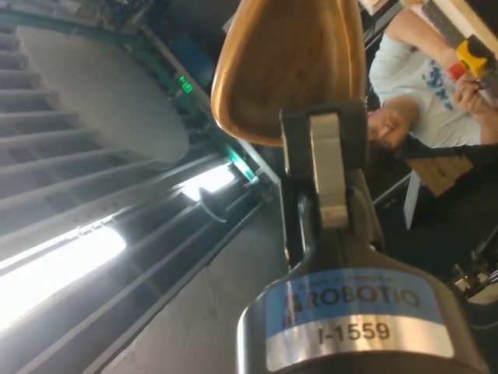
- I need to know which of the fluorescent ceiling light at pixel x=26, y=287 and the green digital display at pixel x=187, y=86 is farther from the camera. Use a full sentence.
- When the fluorescent ceiling light at pixel x=26, y=287 and the green digital display at pixel x=187, y=86 are compared by camera distance, the farther is the green digital display.
